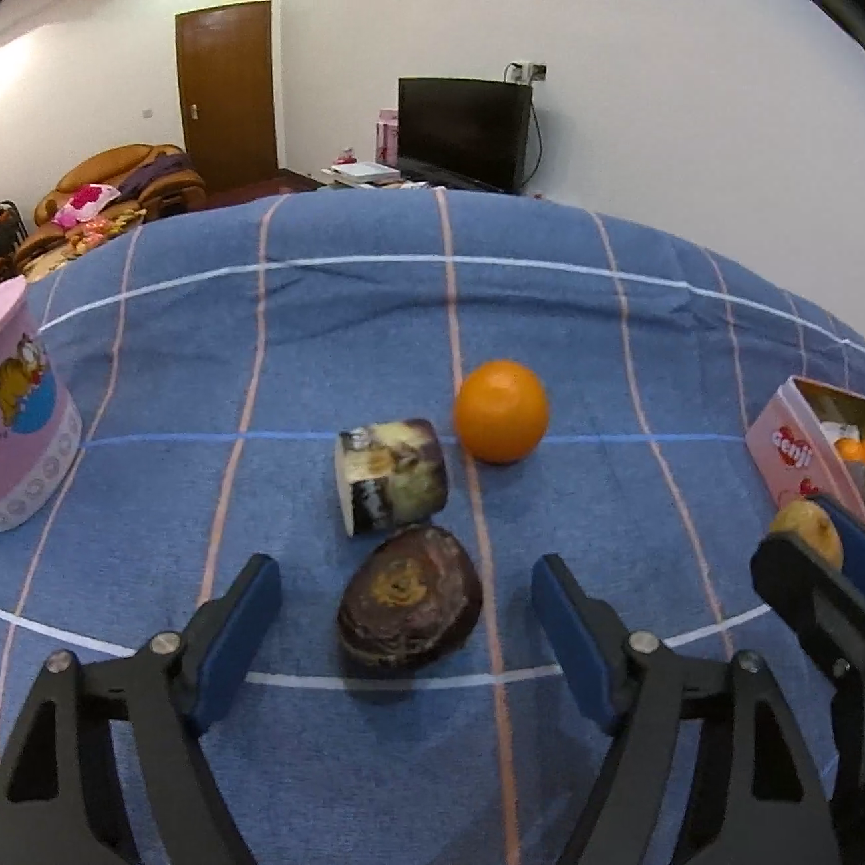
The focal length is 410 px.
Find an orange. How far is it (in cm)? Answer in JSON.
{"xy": [501, 411], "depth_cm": 13.8}
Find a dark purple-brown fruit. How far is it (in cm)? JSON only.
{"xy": [411, 616], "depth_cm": 9.4}
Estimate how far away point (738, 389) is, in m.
0.183
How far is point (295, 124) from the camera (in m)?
2.720
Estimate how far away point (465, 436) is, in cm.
14.6
